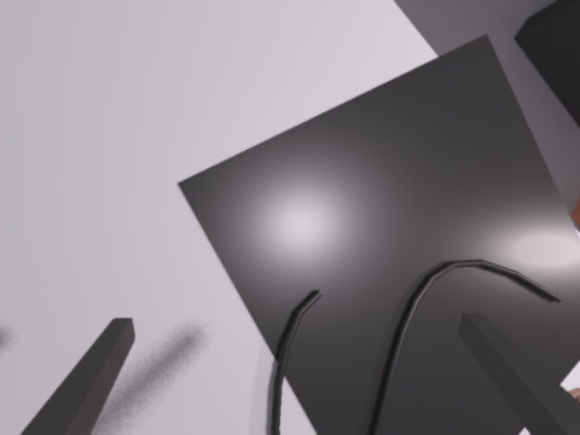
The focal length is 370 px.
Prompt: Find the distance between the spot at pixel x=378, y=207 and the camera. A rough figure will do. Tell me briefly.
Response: 26 cm or so.

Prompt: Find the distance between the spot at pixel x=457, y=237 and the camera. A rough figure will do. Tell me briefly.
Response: 29 cm or so.

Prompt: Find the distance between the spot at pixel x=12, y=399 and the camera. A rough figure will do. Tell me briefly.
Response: 17 cm or so.

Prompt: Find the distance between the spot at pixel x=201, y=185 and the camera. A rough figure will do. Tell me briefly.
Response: 21 cm or so.

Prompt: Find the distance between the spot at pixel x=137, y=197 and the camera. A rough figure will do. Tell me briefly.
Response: 20 cm or so.

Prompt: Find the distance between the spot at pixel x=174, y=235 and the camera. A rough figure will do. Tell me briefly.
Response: 20 cm or so.

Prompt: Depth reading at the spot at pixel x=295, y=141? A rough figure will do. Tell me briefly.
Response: Roughly 24 cm.

